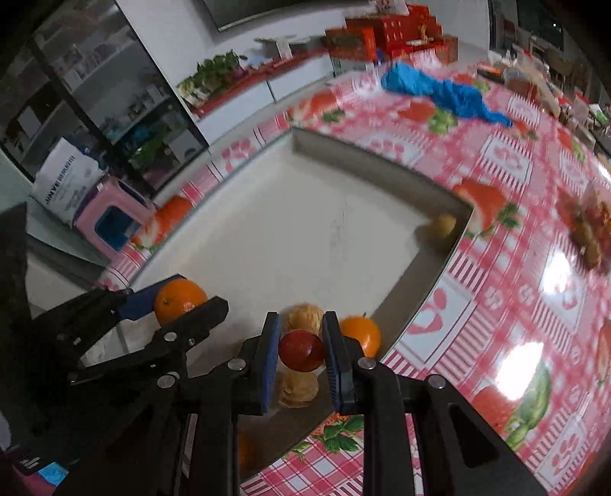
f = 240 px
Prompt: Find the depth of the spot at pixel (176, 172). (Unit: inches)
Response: 49.9 in, roughly.

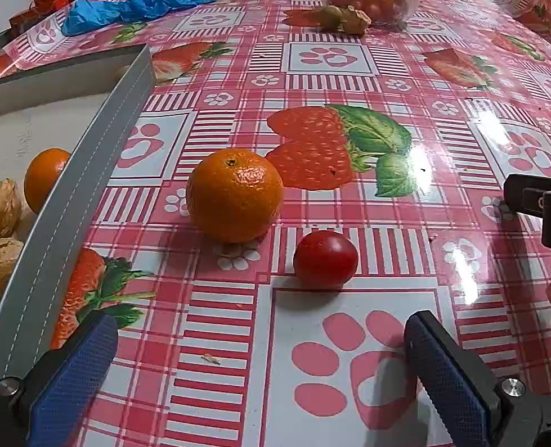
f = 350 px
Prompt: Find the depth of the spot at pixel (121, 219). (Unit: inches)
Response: 6.2 in, roughly.

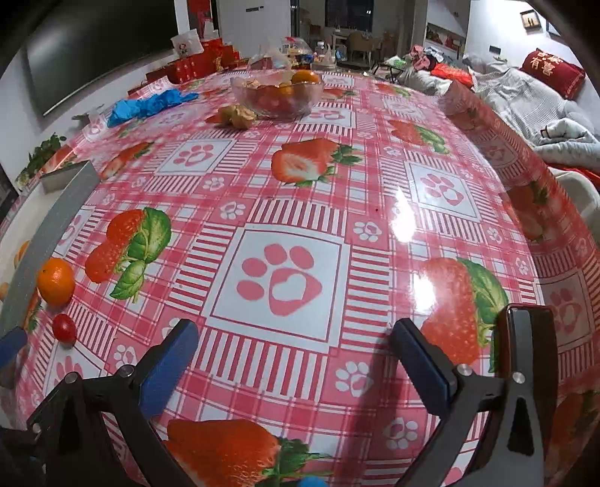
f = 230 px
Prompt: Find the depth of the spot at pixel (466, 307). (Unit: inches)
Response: 4.5 in, roughly.

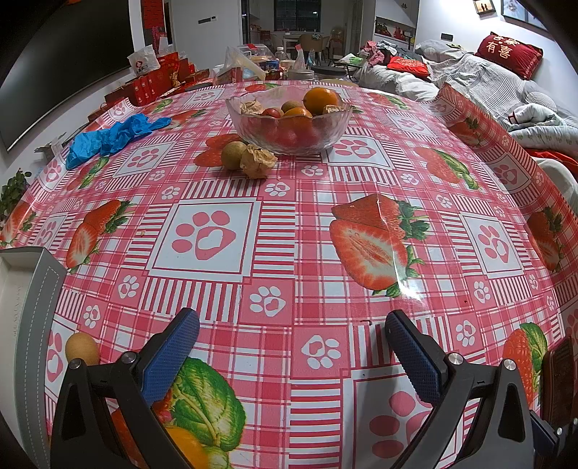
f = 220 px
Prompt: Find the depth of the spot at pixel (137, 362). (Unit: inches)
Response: 2.4 in, roughly.

